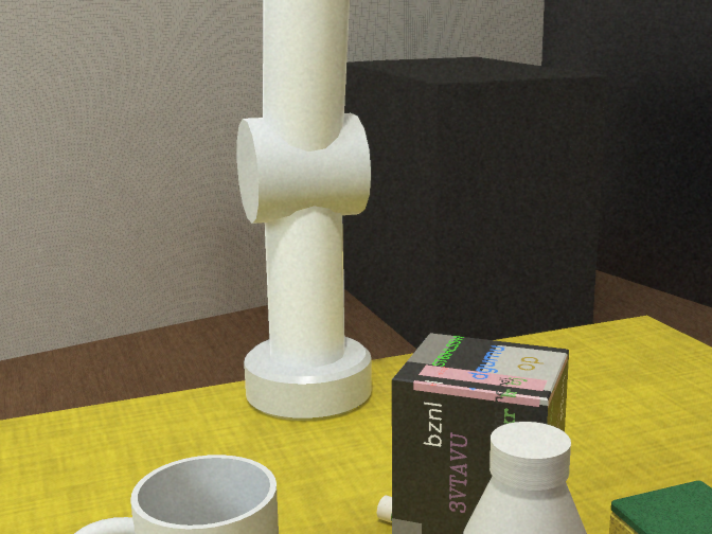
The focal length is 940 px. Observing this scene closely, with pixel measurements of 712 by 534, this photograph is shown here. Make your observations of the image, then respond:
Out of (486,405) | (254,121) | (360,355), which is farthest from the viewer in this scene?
(360,355)

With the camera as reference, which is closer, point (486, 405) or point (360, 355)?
point (486, 405)

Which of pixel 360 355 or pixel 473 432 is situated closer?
pixel 473 432

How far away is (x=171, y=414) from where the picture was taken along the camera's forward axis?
27.71 inches

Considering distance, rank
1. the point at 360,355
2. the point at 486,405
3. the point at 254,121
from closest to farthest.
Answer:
the point at 486,405, the point at 254,121, the point at 360,355

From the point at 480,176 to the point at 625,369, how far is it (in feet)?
7.033

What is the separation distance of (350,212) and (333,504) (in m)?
0.215

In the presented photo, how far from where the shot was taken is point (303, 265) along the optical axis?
67.3 cm

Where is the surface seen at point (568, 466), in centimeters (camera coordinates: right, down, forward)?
(7.9, 7.5, 34.8)

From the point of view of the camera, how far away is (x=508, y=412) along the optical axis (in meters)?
0.423

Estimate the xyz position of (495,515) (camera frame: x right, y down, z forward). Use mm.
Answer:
(52, 93, 350)

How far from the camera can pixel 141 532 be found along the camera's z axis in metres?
0.432

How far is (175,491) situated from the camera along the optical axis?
1.570ft

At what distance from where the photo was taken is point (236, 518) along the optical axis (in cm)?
42.6

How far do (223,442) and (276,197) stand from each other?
0.175 m

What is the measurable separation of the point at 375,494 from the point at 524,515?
0.838ft

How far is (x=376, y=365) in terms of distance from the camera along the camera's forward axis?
788 mm

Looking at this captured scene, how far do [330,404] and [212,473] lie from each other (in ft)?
0.689

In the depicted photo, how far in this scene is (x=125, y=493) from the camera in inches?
23.49

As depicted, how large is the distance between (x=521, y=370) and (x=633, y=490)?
0.635ft

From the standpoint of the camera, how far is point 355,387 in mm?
696

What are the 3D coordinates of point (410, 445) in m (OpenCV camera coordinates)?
(0.026, 0.085, 0.446)
